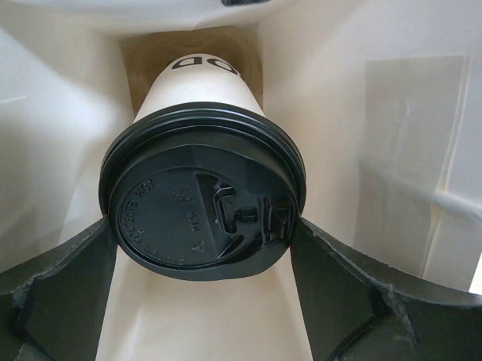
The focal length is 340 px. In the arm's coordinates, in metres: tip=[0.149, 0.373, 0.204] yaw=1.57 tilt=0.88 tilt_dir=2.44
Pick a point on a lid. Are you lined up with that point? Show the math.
Lid: at (202, 184)
Going straight down, the gripper lands at: (203, 224)
Gap right in the picture ≈ -0.010 m
Gap up in the picture ≈ 0.022 m
Picture right, in the arm's axes = (cos(yaw), sin(yaw)) = (cos(1.57), sin(1.57)) = (0.001, 1.000)
Picture up, in the arm's axes = (-sin(yaw), cos(yaw)) = (-1.000, 0.001)
Move = gap right · picture right + gap up · picture up = -0.010 · (0.001, 1.000) + 0.022 · (-1.000, 0.001) = (-0.022, -0.010) m
Goal = tip + move = (0.149, 0.373) + (-0.022, -0.010) = (0.127, 0.363) m
Length of the move = √((-0.022)² + (-0.010)²) = 0.024 m
Lined up (within 0.02 m)? 0.024 ≥ 0.02, so no
